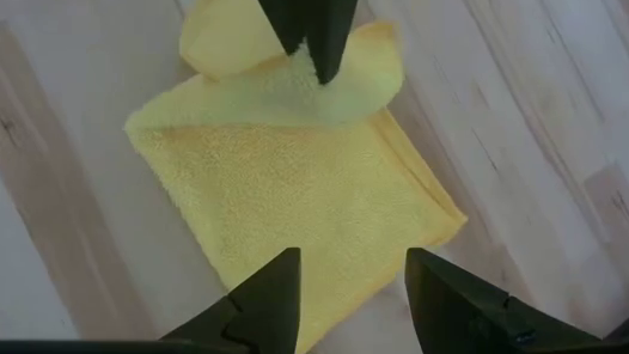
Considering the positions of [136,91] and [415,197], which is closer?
[136,91]

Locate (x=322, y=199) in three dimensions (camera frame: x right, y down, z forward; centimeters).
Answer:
(0.5, 1.4, 24.9)

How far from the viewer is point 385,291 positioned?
0.25 meters

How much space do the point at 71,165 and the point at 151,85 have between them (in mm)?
66

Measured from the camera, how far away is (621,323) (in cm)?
28.3

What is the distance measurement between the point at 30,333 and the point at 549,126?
0.37 metres

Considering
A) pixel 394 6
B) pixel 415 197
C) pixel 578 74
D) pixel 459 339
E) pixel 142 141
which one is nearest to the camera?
pixel 459 339

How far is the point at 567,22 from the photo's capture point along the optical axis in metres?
0.33

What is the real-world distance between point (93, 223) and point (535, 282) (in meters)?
0.29

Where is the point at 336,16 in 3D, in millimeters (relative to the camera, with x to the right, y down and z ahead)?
(7, -52, 129)

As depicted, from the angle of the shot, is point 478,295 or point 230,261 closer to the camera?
point 478,295

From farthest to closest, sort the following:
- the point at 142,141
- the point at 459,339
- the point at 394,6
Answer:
1. the point at 394,6
2. the point at 142,141
3. the point at 459,339

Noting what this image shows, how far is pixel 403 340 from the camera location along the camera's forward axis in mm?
245

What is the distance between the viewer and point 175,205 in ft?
0.76

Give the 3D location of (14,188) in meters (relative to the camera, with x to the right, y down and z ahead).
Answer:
(-0.165, 0.006, 0.213)

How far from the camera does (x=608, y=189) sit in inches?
11.94

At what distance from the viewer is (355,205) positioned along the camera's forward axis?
253 mm

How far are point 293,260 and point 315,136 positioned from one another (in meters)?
0.16

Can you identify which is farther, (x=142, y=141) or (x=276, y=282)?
(x=142, y=141)

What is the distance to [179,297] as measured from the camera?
22.1cm

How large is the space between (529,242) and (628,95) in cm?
16.6

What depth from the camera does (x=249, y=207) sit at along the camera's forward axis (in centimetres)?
23.8

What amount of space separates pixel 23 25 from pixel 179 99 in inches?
3.96
